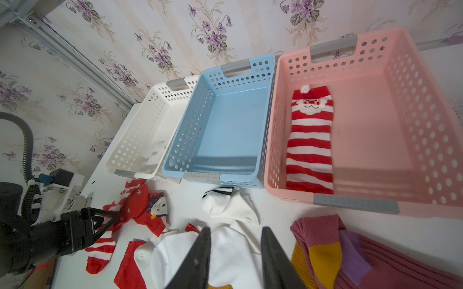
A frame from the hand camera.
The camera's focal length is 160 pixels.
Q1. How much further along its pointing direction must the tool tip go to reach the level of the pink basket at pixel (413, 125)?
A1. Approx. 0.170 metres

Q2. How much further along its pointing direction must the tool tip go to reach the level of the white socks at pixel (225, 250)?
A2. Approx. 0.110 metres

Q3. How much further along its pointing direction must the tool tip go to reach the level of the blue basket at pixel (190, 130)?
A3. Approx. 0.319 metres

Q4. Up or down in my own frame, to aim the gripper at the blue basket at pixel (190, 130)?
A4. Down

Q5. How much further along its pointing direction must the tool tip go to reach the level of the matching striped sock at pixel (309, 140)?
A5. Approx. 0.220 metres

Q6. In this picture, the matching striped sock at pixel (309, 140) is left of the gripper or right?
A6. Right

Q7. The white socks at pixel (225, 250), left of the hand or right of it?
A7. Left

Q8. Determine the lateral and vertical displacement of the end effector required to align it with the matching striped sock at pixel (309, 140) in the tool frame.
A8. 0.144 metres right, then 0.046 metres down

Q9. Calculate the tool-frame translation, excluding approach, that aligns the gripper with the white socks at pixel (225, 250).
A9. 0.014 metres left, then 0.188 metres down

